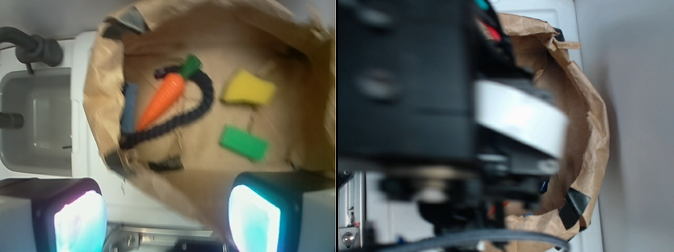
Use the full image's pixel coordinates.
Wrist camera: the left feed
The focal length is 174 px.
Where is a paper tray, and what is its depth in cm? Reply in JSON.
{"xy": [99, 89], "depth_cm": 15.4}
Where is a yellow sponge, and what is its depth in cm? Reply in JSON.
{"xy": [248, 88], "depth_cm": 21.3}
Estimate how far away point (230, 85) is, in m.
0.219
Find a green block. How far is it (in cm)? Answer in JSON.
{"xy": [243, 142], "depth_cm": 23.5}
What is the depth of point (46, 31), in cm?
26.4
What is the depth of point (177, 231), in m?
0.260
